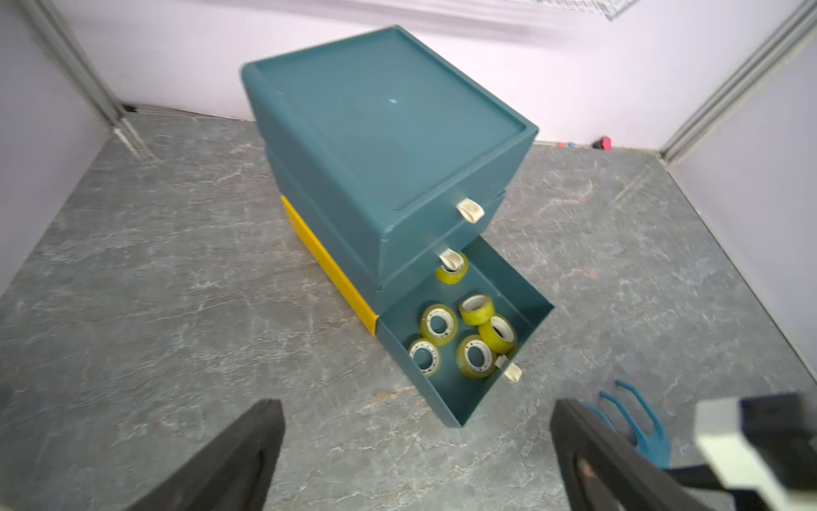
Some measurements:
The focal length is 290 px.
<question>The blue toy rake seen at 637,424 is how far from the camera (inches)?</question>
<answer>approximately 13.4 inches</answer>
<question>Sideways move to line up with the blue toy rake seen at 637,424, please. Use inches.</question>
<answer>10.5 inches to the right</answer>
<question>How much do I need to move up or down, in my own frame, to center the gripper on the blue toy rake seen at 637,424 (inches)?</question>
<answer>9.4 inches down</answer>
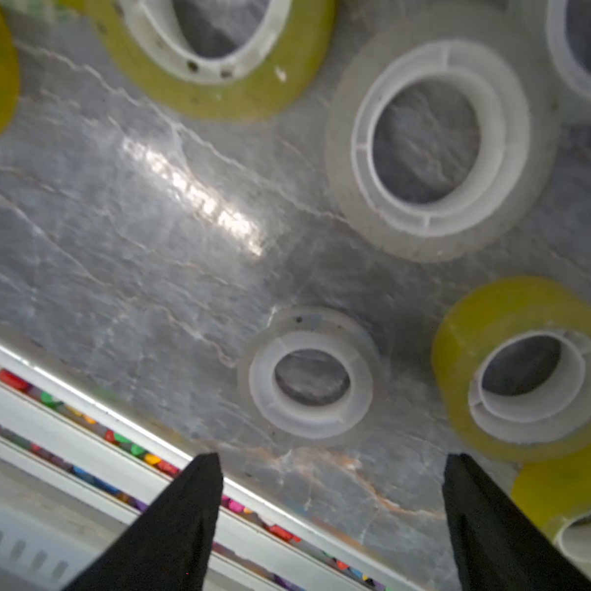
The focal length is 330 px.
<question>The yellow-green roll seen at 534,368 is how far from the camera (inches)?</question>
<answer>approximately 4.2 inches</answer>
<question>Sideways move to line up with the yellow-green roll seen at 534,368, please. Use inches.</question>
<answer>2.6 inches to the right</answer>
<question>How much do I need to move up or down, in my own frame, to center the gripper on the yellow-green roll seen at 534,368 (inches)?</question>
<answer>0.7 inches up</answer>
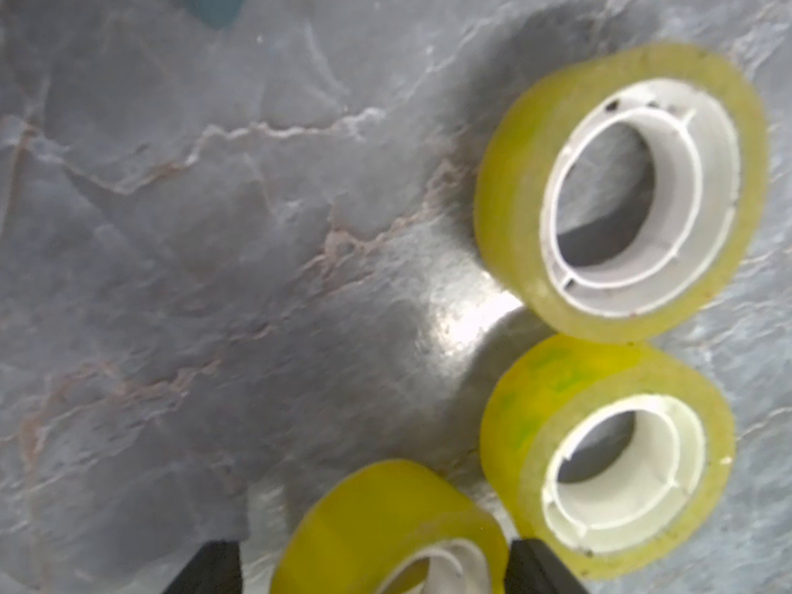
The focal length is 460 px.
<question>The tape roll seen at 377,581 is how far from the camera (inches)?</question>
<answer>approximately 3.1 inches</answer>
<question>Sideways move to line up with the adjacent roll seen at 609,452, please. Use inches.</question>
<answer>2.3 inches to the right</answer>
<question>How much do I need to move up or down, in my own frame, to center the gripper on the adjacent roll seen at 609,452 (inches)?</question>
<answer>0.3 inches up</answer>
